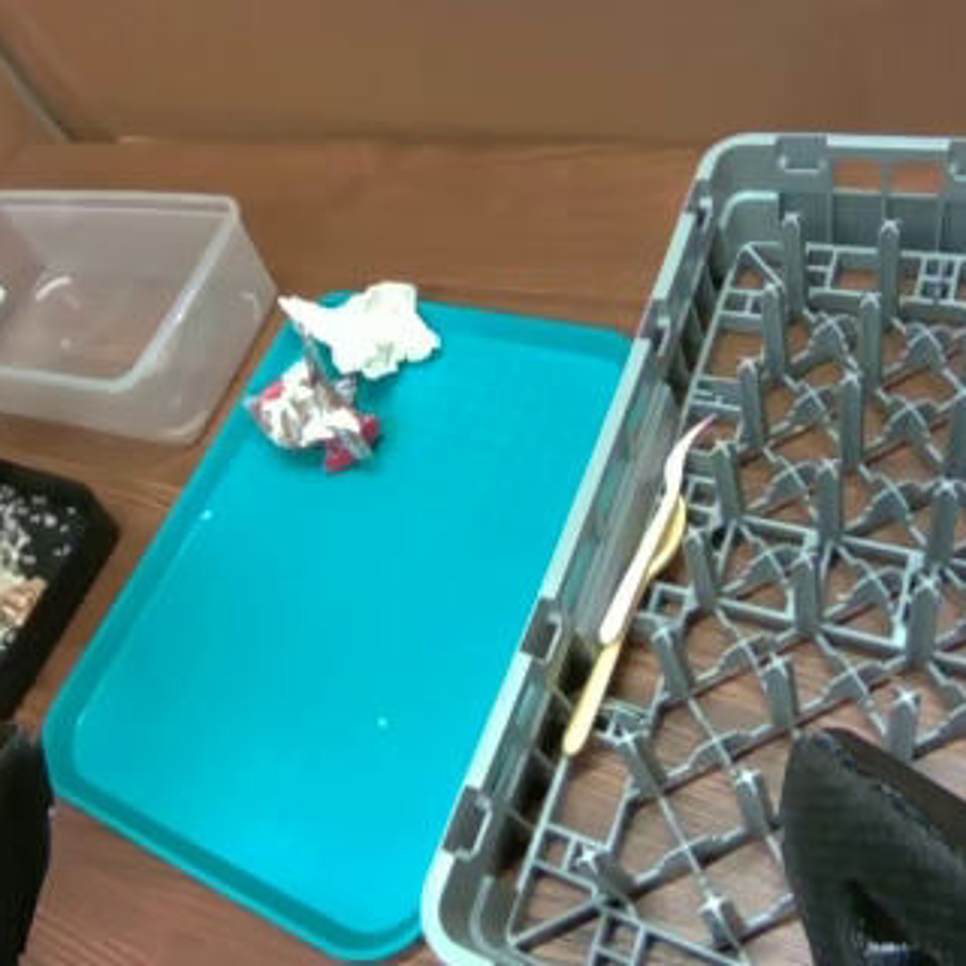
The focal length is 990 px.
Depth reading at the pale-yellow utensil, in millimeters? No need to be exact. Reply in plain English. The pale-yellow utensil sits 500 millimetres from the camera.
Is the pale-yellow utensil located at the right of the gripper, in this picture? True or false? True.
